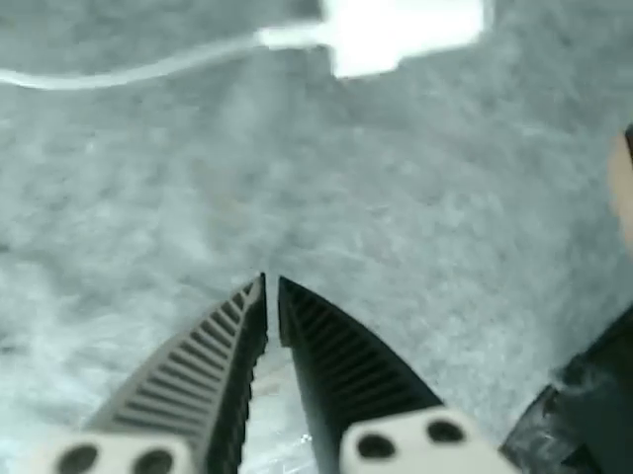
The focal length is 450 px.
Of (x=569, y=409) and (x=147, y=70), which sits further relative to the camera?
(x=569, y=409)

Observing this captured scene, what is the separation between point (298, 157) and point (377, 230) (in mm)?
37

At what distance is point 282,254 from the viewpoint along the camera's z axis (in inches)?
6.11

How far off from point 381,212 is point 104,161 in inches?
3.52

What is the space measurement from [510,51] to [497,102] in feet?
0.044

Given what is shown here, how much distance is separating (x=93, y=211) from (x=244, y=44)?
0.075 metres

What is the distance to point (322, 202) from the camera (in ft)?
0.476

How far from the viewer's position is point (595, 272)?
0.158 metres

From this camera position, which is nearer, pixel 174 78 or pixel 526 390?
pixel 174 78

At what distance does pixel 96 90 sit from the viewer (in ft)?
0.424

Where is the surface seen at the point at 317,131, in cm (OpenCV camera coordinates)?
(0.1, -3.3, 13.4)

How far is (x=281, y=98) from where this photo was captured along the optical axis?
0.129m

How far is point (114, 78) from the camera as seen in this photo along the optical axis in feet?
0.418

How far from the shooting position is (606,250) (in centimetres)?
15.3

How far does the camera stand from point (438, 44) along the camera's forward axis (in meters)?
0.122

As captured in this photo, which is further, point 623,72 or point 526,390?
point 526,390

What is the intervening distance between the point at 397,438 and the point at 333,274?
0.089m

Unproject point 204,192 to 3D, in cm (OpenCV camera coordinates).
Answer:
(-3.6, -1.6, 14.4)

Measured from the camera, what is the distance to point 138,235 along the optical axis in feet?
0.500

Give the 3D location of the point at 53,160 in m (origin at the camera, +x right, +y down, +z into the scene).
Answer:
(-0.082, -0.026, 0.140)

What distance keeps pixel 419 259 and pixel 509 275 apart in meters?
0.033
